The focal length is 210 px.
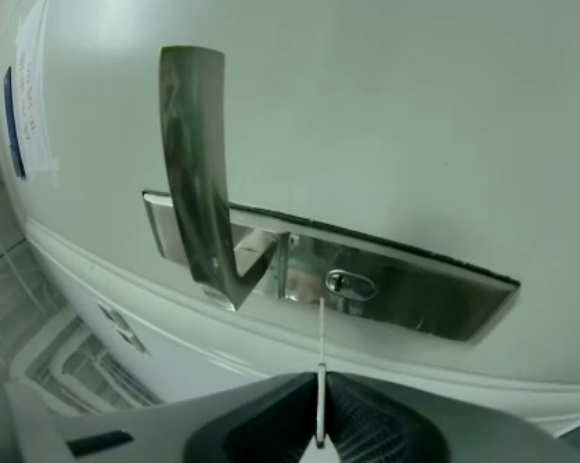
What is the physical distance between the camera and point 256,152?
0.130 m

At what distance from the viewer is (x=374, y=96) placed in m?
0.094

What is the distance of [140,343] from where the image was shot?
45.7cm

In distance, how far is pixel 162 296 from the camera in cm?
25.6

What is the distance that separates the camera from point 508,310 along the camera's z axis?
0.102 meters

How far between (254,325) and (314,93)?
215mm

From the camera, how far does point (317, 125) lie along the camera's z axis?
0.363ft

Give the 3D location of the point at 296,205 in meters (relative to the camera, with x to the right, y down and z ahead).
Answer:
(0.004, -0.017, 0.135)

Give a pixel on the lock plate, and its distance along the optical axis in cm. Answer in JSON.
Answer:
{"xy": [432, 301], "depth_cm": 11.8}

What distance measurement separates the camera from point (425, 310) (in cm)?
12.3

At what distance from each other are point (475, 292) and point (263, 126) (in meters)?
0.173

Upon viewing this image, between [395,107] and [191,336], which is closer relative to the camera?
[395,107]

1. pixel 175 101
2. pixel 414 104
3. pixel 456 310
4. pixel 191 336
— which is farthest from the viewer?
pixel 191 336

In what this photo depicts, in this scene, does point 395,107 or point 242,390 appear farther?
point 395,107

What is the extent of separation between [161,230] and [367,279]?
0.591 ft

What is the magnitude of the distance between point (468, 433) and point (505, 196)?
120mm

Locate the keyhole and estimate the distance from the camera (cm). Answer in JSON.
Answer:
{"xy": [350, 284], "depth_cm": 13.4}

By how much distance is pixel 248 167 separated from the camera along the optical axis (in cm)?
13.6

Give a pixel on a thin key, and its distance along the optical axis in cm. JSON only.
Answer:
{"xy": [321, 382], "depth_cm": 8.8}

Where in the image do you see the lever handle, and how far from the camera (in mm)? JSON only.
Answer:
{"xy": [204, 169], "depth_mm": 81}

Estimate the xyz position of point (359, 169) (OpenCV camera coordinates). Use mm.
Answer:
(37, -35, 112)
